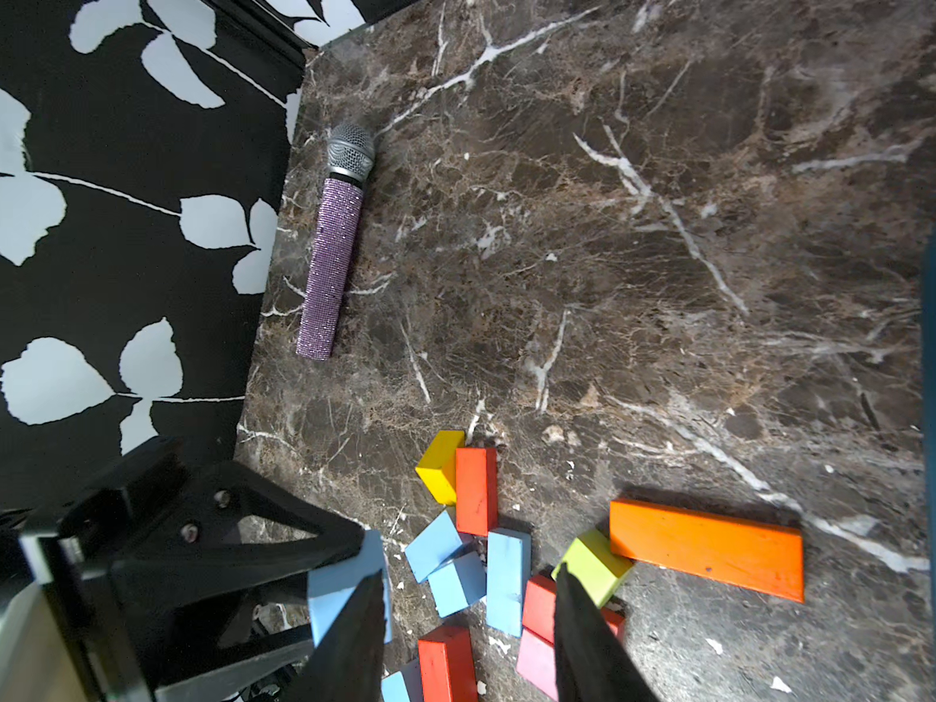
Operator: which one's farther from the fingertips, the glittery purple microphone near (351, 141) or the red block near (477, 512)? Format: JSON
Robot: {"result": "glittery purple microphone"}
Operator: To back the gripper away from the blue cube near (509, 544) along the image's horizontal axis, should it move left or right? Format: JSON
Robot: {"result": "left"}
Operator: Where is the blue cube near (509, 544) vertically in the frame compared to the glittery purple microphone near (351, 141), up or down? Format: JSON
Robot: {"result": "down"}
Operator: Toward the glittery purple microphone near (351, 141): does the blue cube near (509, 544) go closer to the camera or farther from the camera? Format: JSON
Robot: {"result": "farther"}
